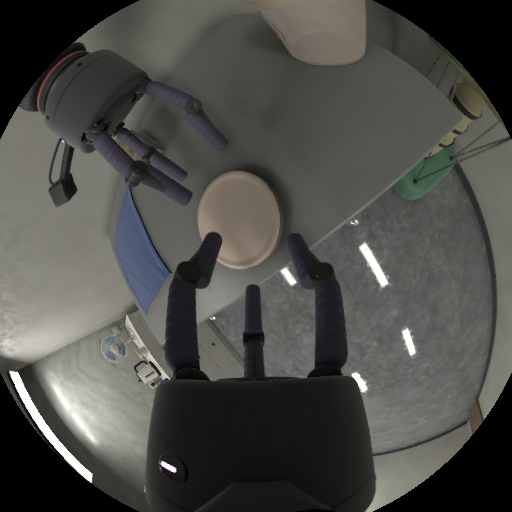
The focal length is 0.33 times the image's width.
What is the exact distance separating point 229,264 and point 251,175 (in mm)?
101

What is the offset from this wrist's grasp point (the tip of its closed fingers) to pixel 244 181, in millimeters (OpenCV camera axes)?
(-10, -83, 31)

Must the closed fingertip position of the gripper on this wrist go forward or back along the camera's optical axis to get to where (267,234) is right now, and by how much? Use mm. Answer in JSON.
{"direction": "forward", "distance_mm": 33}

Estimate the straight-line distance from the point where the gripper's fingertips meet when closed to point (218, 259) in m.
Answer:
0.082

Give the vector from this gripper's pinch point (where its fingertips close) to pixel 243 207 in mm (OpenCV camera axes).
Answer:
(-11, -57, 38)

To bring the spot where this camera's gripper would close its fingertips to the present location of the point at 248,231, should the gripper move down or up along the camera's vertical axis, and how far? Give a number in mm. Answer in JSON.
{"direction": "up", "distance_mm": 33}

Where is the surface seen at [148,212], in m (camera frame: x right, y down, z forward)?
(-0.210, -0.085, 0.278)

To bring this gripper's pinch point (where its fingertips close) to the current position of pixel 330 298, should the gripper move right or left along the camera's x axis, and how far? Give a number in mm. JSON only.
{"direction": "right", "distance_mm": 35}

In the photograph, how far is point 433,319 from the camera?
0.702 metres

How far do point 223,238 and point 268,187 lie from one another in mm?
77

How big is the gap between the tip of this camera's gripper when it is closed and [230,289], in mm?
100

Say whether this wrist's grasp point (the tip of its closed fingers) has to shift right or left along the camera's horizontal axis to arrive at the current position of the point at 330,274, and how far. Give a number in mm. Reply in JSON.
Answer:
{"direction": "right", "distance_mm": 38}

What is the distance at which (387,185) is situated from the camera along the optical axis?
10.7cm

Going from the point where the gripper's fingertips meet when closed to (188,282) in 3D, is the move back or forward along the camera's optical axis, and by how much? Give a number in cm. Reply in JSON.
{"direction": "back", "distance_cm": 5.4}

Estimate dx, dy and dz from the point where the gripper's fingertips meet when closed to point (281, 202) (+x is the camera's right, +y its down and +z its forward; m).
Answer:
(0.027, -0.060, 0.029)

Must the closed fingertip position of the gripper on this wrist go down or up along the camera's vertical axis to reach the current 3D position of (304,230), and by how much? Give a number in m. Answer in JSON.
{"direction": "up", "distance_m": 0.032}

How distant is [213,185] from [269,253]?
10.1 centimetres

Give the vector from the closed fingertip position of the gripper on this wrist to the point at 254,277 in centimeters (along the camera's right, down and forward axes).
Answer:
(0.0, 1.7, 6.5)

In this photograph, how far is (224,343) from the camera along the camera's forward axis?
1737 mm

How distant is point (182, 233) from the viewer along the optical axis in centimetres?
23.8
